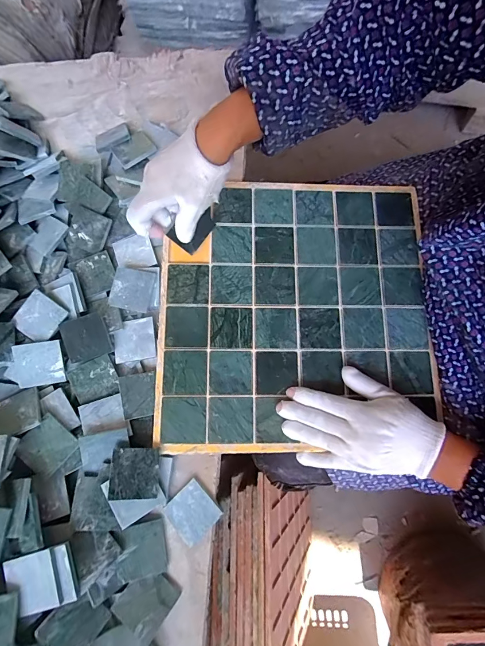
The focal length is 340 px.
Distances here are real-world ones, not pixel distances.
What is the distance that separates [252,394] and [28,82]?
1.913 ft

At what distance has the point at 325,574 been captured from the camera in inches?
28.59

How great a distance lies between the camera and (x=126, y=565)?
343mm

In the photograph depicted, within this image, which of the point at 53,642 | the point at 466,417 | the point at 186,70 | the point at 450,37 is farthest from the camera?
the point at 186,70

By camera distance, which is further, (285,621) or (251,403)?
(285,621)

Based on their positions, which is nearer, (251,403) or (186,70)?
(251,403)

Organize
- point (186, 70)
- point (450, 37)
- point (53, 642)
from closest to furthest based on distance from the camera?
point (450, 37)
point (53, 642)
point (186, 70)

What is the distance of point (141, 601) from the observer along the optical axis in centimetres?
33.7

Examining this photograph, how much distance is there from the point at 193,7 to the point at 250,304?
89.0 cm

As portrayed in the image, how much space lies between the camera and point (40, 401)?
371 mm

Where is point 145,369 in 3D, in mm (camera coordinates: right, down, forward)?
(-115, 56, 403)

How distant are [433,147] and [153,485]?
121.6 centimetres

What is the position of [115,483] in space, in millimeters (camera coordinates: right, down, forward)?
(-129, 162, 342)

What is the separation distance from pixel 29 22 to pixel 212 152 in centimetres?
82.6

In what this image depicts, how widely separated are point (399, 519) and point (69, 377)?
75.3 cm

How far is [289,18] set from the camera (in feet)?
2.624

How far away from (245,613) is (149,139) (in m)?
0.652

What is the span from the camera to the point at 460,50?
259 mm

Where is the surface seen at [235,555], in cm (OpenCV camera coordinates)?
(-0.9, 32.6, 47.3)

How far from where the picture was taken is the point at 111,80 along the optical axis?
0.495m

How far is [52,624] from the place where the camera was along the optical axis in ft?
1.006

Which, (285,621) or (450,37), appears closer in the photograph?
(450,37)

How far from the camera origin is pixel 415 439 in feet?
1.112
